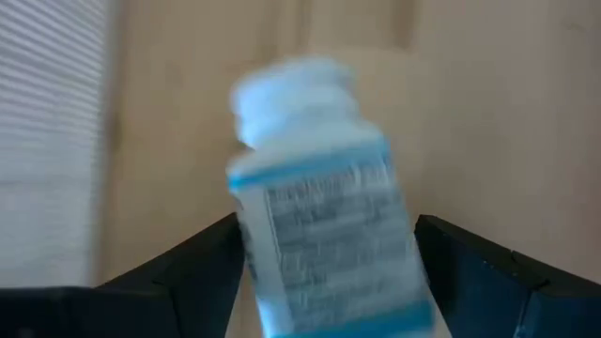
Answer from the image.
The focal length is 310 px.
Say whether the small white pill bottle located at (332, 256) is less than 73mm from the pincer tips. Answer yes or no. yes
